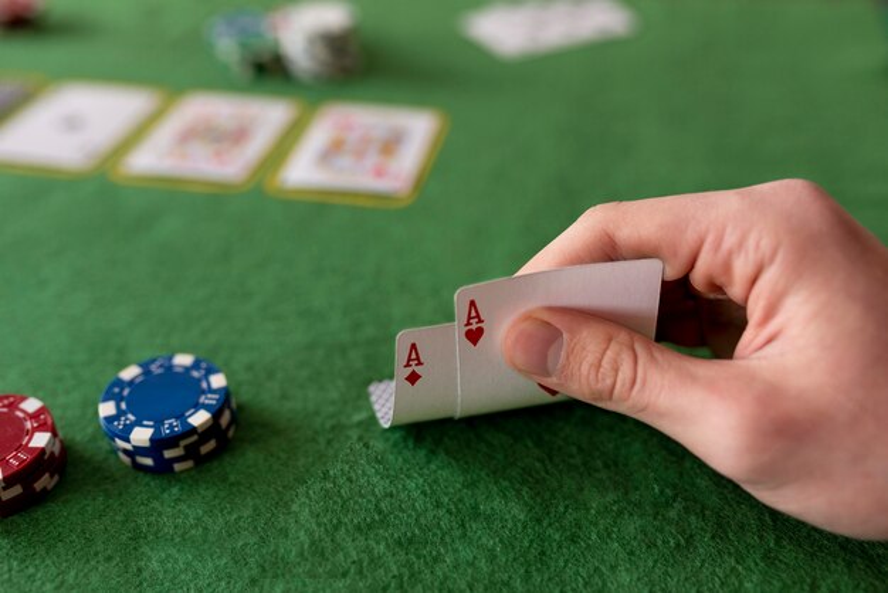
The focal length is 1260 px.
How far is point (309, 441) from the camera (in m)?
0.382
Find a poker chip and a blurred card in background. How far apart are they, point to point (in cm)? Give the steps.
Poker chip: at (168, 413), depth ≈ 37.2 cm
Blurred card in background: at (210, 139), depth ≈ 55.8 cm
Gap in the image plane ≈ 10.6 cm
Depth gap = 55.8 − 37.2 = 18.6 cm
Distance = √(gap in the image plane² + depth gap²) = √(10.6² + 18.6²) = 21.4 cm
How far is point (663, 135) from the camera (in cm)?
56.6
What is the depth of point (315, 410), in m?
0.394
